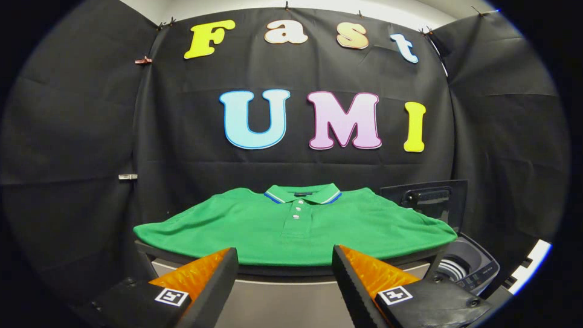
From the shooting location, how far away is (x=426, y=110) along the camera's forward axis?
95.3 centimetres

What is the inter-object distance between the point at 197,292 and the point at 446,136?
139.2 cm

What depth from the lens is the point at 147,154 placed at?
823 mm

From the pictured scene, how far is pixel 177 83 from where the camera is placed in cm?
83.5

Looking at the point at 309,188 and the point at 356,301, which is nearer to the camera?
the point at 356,301

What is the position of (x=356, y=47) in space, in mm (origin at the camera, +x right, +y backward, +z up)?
(378, -912, 774)

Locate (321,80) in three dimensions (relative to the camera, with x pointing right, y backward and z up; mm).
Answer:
(154, -911, 482)

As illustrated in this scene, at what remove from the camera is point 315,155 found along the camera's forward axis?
3.048 ft

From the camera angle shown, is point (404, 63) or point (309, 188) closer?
point (309, 188)

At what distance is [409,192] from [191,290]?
1.971 ft

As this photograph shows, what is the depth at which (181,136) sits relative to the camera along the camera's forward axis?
86.1 centimetres

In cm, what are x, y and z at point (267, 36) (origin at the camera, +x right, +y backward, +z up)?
(-12.3, -87.0, 80.8)

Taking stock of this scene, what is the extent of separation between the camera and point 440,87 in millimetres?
960

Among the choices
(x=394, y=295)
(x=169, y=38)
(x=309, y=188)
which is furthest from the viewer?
(x=169, y=38)

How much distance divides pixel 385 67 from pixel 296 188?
99.7 centimetres

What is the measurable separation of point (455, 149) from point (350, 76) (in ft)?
2.816

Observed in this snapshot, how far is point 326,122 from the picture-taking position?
92.3 centimetres

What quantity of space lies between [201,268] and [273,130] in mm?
844

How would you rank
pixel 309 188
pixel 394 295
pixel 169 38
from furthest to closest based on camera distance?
pixel 169 38 → pixel 309 188 → pixel 394 295

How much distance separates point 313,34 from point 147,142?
3.700ft

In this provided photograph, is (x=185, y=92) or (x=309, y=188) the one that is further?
(x=185, y=92)

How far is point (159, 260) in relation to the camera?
0.547 feet

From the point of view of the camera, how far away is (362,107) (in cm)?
92.9
